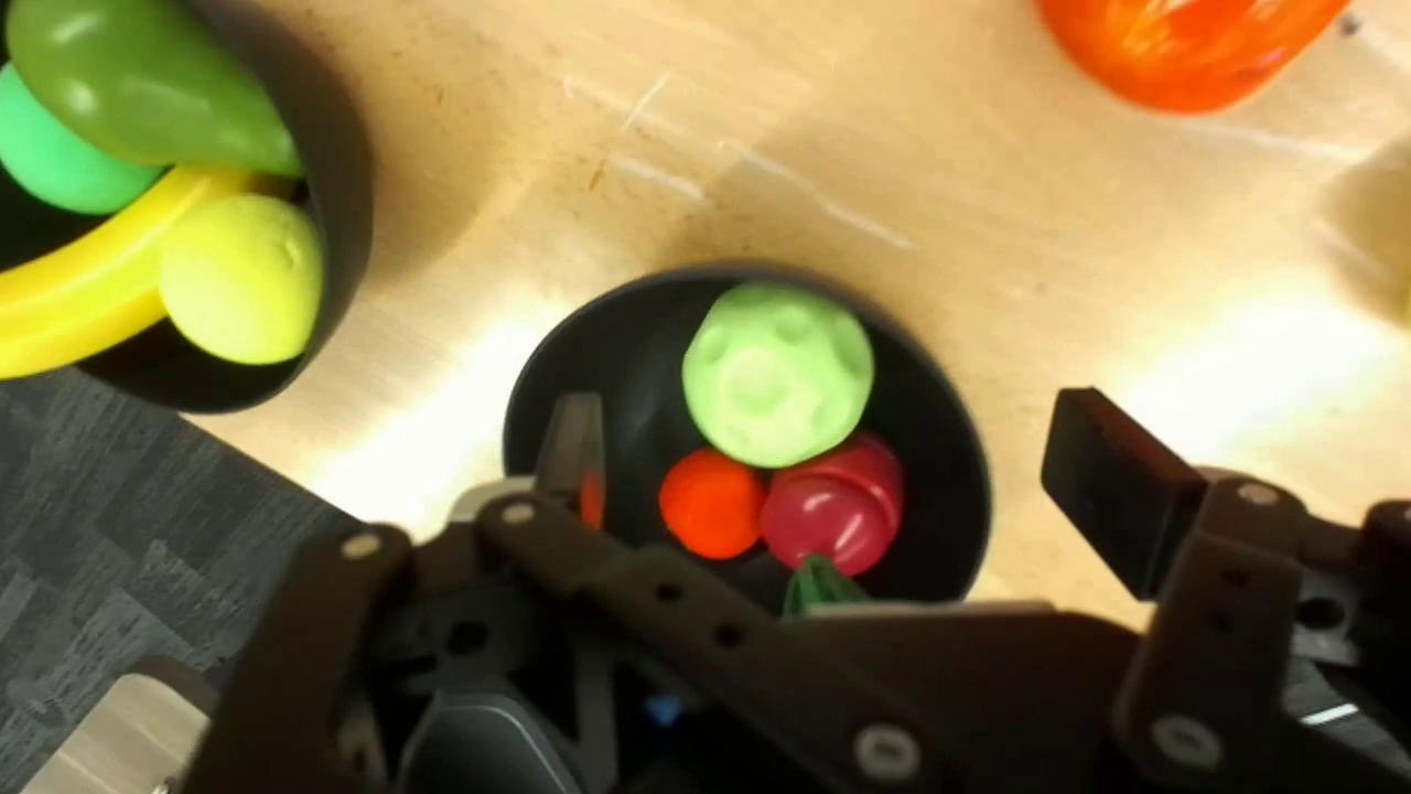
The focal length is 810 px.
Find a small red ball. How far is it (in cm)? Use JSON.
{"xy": [711, 503], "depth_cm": 30.9}
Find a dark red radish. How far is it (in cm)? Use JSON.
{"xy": [832, 508], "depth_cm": 28.5}
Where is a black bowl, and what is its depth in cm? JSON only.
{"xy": [970, 440], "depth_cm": 25.4}
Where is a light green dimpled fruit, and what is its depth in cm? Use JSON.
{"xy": [776, 375], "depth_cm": 25.3}
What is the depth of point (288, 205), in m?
0.297
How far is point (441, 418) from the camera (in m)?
0.383
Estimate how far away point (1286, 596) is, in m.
0.085
